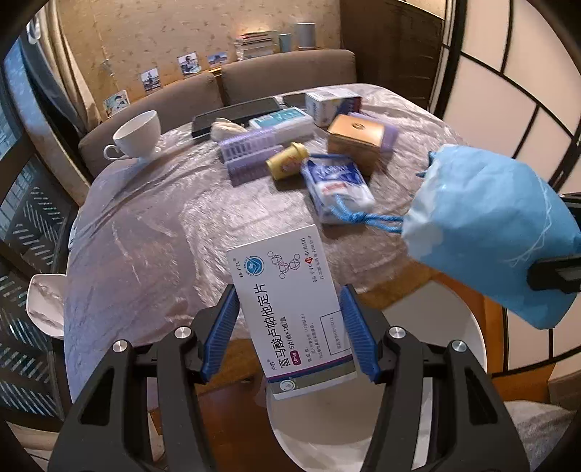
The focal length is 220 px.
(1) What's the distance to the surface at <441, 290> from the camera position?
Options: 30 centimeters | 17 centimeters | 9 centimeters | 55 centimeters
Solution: 17 centimeters
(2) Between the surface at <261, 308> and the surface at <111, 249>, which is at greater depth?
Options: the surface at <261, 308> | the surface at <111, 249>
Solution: the surface at <111, 249>
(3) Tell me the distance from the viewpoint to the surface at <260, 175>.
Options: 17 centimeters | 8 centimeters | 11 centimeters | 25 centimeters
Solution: 25 centimeters
